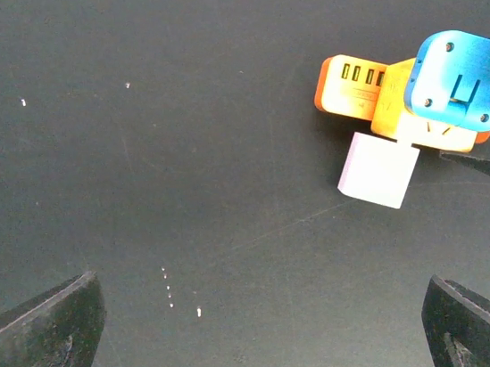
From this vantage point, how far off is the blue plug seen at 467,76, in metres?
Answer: 0.219 metres
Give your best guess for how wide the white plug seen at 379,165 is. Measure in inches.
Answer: 2.0 inches
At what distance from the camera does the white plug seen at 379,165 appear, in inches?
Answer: 10.7 inches
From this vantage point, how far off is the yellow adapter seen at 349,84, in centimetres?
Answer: 28.5 centimetres
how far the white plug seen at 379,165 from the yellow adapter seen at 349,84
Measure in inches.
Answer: 2.8 inches
